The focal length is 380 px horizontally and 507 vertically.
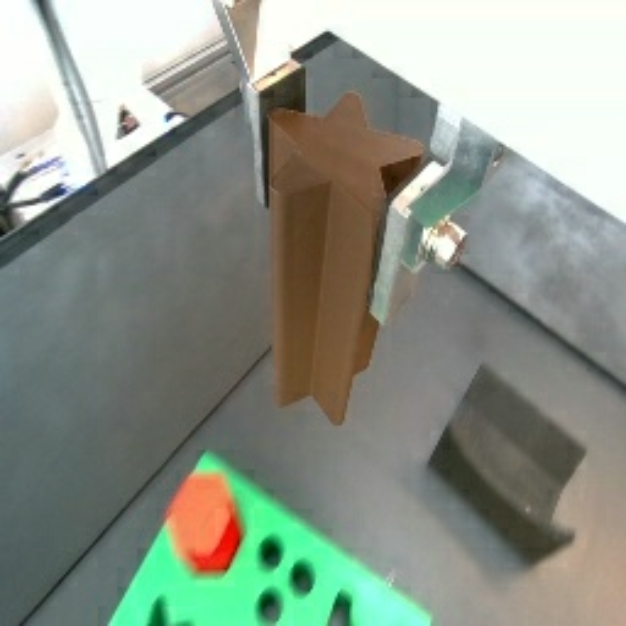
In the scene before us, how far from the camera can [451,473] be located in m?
0.40

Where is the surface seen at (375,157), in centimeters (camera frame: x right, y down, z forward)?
(2.4, -4.0, 12.9)

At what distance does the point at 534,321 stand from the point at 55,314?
0.57 meters

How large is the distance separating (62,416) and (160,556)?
0.456ft

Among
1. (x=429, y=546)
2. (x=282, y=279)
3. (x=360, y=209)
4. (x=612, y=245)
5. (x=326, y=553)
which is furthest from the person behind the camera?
(x=612, y=245)

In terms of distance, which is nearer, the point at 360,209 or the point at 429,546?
the point at 360,209

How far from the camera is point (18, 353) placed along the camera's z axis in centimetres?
34.3

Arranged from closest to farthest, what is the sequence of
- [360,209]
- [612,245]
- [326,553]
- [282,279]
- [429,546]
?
[360,209], [282,279], [326,553], [429,546], [612,245]

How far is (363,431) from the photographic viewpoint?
442 millimetres

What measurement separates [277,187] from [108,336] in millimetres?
330

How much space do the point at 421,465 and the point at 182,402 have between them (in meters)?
0.27

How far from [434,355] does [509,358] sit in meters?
0.10

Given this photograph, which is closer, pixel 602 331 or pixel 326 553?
pixel 326 553

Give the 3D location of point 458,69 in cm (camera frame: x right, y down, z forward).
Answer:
(2.9, -3.5, 7.2)

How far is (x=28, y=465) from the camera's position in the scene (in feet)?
1.14

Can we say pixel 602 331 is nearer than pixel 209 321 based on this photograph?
No

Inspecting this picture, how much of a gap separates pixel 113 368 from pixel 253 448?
0.16m

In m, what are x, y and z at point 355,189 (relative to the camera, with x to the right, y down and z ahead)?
(0.016, -0.029, 0.118)

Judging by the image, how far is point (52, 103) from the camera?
756mm

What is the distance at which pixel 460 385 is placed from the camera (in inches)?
18.52

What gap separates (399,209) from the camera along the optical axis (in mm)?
103

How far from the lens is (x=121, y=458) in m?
0.39

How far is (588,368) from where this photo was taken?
0.48 meters
